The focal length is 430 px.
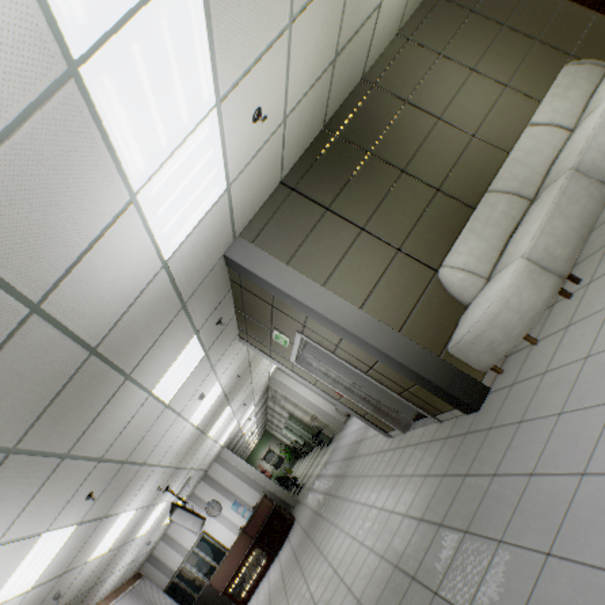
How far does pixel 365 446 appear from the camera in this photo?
30.8ft

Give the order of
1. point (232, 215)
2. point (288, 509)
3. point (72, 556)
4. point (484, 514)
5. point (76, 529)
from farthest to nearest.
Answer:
1. point (288, 509)
2. point (72, 556)
3. point (76, 529)
4. point (232, 215)
5. point (484, 514)

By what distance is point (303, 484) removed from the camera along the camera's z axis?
16.6 metres

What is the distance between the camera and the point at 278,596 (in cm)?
799

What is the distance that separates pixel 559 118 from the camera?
5.98 m

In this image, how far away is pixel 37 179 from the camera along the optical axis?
7.18 feet

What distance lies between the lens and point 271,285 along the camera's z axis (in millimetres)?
5048

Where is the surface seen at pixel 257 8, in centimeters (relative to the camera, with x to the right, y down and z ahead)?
(-34, -203, 322)

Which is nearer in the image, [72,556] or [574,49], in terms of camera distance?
[72,556]

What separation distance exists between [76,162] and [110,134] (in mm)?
272

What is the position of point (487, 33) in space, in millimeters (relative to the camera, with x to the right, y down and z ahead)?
(2581, -3774, 6829)

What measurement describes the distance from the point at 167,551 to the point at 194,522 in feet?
19.9

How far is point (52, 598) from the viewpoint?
20.7 feet

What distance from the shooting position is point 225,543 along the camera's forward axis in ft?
46.8

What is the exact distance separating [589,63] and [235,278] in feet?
17.9

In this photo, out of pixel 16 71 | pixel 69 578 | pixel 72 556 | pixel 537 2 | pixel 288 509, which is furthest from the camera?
pixel 288 509

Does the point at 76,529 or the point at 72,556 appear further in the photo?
the point at 72,556

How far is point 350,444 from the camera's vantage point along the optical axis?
11.7m

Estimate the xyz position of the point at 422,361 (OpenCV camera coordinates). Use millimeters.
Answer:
(1280, 668, 4812)

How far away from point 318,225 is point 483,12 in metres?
4.35

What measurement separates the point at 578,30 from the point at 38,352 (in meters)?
8.19

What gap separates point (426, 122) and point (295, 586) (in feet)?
25.1

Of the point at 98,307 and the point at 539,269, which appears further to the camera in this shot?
the point at 539,269
